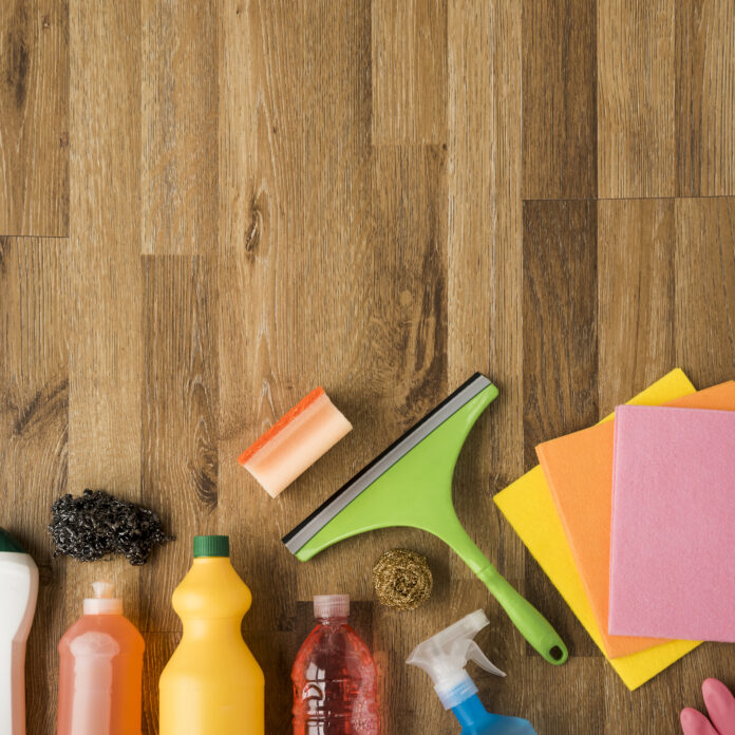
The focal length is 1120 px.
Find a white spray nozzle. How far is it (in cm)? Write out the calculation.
Pixel: (454, 658)
Endpoints: (439, 698), (475, 610)
Span in the image = √((475 − 439)² + (698 − 610)²) = 95 px
Real span ≈ 8.1 cm
Distance from the camera = focal length × real span ÷ span in the image = 1120 × 8.1 ÷ 95 = 95.5 cm
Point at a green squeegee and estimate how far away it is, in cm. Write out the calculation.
Pixel: (425, 504)
Endpoints: (378, 457), (566, 658)
Span in the image = √((566 − 378)² + (658 − 457)²) = 275 px
Real span ≈ 24.1 cm
Distance from the camera = focal length × real span ÷ span in the image = 1120 × 24.1 ÷ 275 = 98.2 cm
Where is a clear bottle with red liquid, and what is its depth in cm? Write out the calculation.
Pixel: (335, 676)
Endpoints: (330, 595), (338, 734)
Span in the image = √((338 − 330)² + (734 − 595)²) = 139 px
Real span ≈ 12.1 cm
Distance from the camera = focal length × real span ÷ span in the image = 1120 × 12.1 ÷ 139 = 97.5 cm
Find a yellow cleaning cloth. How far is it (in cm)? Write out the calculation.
Pixel: (558, 552)
Endpoints: (602, 419), (630, 689)
Span in the image = √((630 − 602)² + (689 − 419)²) = 271 px
Real span ≈ 24.0 cm
Distance from the camera = focal length × real span ÷ span in the image = 1120 × 24.0 ÷ 271 = 99.2 cm
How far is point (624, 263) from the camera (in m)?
1.02
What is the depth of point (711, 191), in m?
1.02
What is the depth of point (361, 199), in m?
1.02
